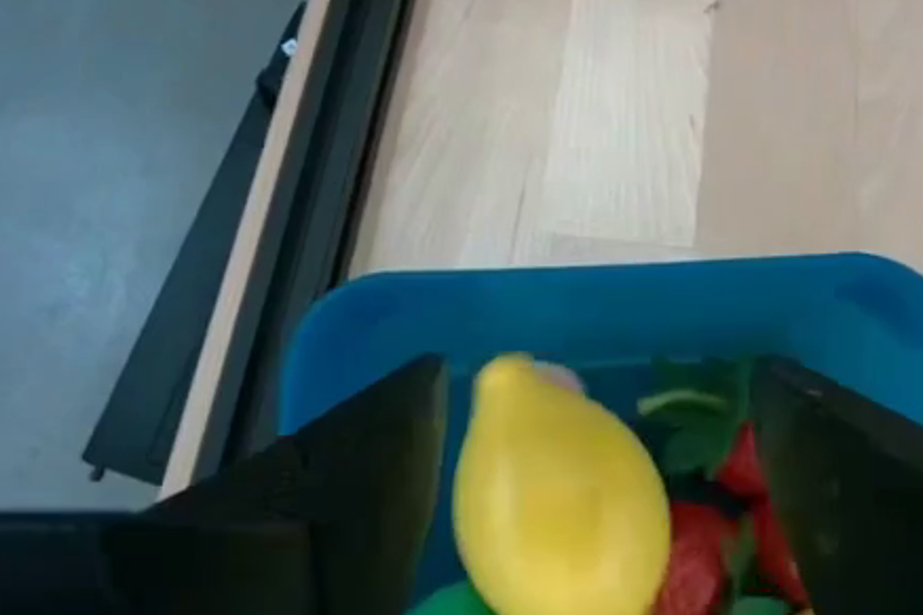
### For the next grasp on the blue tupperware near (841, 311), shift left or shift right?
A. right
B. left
A

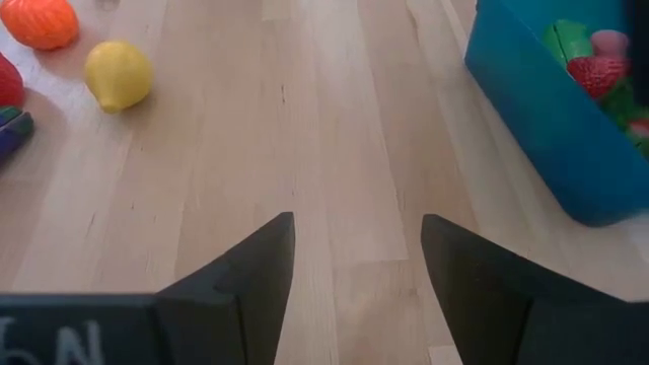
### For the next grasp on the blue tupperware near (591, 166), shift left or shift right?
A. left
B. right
B

